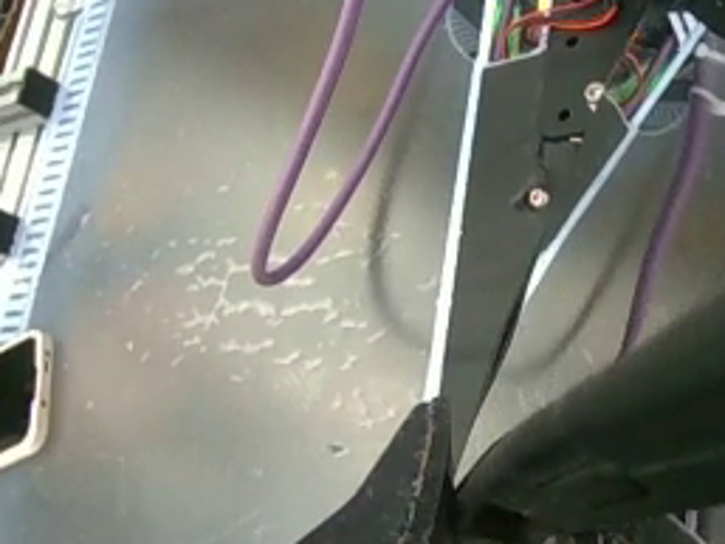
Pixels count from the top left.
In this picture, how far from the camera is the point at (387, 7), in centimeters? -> 63.3 cm.
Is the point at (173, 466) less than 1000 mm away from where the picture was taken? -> Yes.
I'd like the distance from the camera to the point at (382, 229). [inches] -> 22.4 in.
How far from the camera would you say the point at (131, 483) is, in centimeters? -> 62.4 cm.
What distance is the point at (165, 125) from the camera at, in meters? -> 0.729 m.
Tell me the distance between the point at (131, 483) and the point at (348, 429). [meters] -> 0.154 m.
